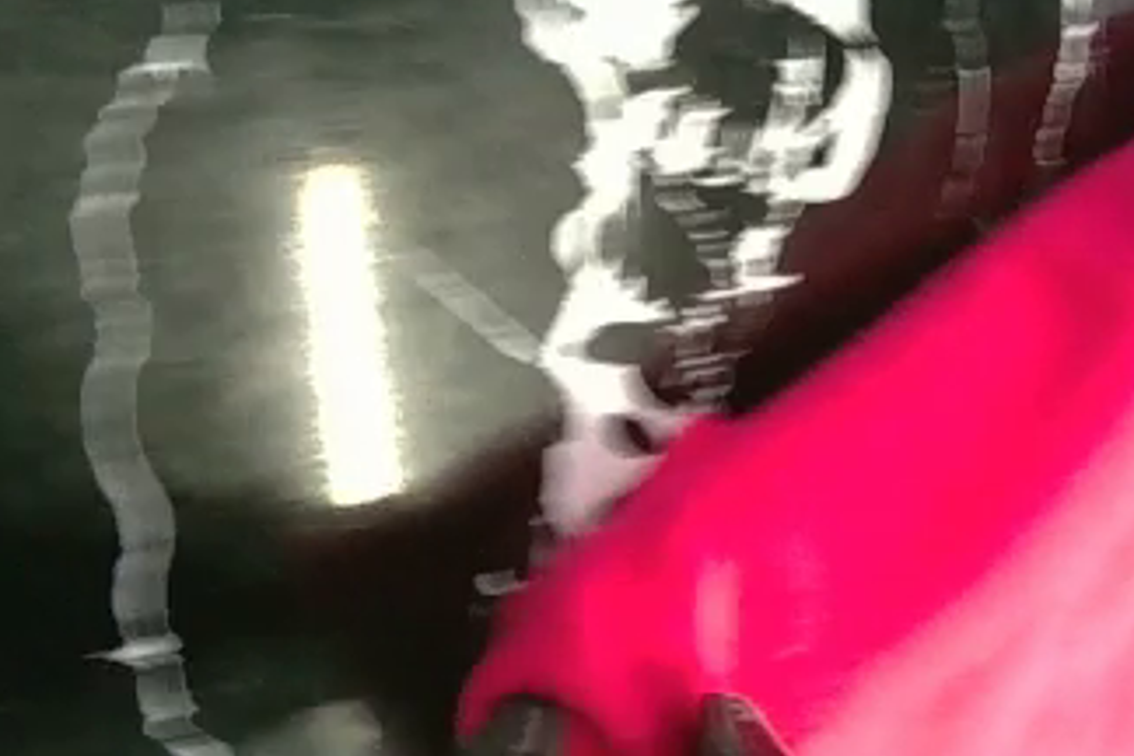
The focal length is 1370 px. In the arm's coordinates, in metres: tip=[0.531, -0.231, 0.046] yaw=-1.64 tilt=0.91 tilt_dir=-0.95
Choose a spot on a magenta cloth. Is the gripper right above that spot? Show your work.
Magenta cloth: pixel (1055, 575)
Spot straight below the gripper: (628, 714)
Offset right in the picture ≈ 0.068 m
Offset up in the picture ≈ 0.002 m
Picture right, in the arm's axes = (cos(yaw), sin(yaw)) = (cos(-1.64), sin(-1.64)) = (-0.069, -0.998)
Picture up, in the arm's axes = (-sin(yaw), cos(yaw)) = (0.998, -0.069)
Move = offset right × picture right + offset up × picture up = 0.068 × (-0.069, -0.998) + 0.002 × (0.998, -0.069) = (-0.003, -0.068) m
New position = tip + move = (0.531, -0.231) + (-0.003, -0.068) = (0.528, -0.299) m
Distance to move = √((-0.003)² + (-0.068)²) = 0.068 m
Lined up (within 0.02 m)? 0.068 ≥ 0.02, so no
